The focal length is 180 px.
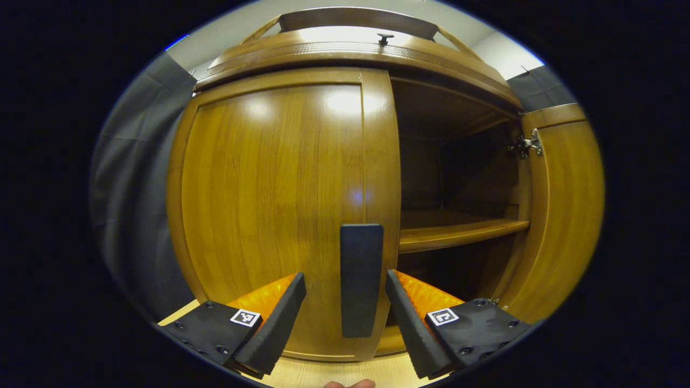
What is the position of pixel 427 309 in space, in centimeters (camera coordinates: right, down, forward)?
(5.0, 7.6, 7.3)

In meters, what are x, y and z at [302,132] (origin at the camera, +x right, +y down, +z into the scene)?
(-0.041, -0.071, 0.155)

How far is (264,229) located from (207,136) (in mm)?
149

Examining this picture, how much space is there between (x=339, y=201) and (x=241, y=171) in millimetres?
107

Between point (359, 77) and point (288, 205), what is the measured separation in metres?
0.176

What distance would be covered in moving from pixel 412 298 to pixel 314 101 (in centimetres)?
21.4

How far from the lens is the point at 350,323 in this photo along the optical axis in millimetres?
130

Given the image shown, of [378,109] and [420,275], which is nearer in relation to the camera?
[378,109]

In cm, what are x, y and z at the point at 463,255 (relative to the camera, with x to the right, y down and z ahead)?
(33.9, 19.0, 38.2)

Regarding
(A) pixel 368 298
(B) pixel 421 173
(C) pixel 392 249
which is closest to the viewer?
(A) pixel 368 298

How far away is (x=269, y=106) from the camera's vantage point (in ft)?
0.490

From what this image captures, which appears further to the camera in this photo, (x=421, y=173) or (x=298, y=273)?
(x=421, y=173)

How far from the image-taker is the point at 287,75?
14.6cm

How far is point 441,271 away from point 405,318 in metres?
0.547

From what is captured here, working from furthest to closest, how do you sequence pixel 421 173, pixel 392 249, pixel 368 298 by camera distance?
1. pixel 421 173
2. pixel 392 249
3. pixel 368 298

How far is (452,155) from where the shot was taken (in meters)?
0.435

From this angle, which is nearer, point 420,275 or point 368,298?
point 368,298

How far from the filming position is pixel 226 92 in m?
0.142

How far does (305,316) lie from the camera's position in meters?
0.160

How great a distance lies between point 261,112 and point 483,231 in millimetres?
315

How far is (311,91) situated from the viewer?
0.494ft

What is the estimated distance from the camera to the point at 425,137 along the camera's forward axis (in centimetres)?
43.6

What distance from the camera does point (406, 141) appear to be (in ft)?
1.561
